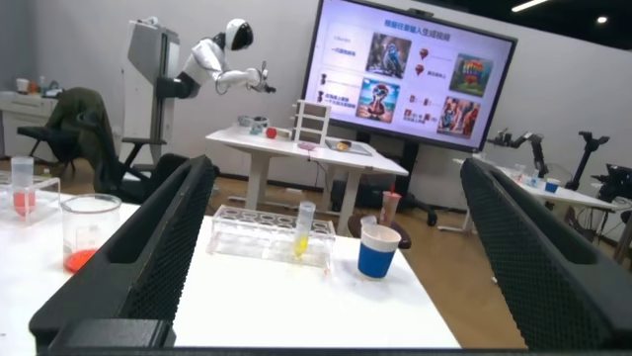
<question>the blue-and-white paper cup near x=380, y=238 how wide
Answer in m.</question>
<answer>around 0.07 m</answer>
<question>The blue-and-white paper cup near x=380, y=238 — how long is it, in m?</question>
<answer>around 0.10 m</answer>
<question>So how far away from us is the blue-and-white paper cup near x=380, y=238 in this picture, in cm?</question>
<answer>around 66 cm</answer>
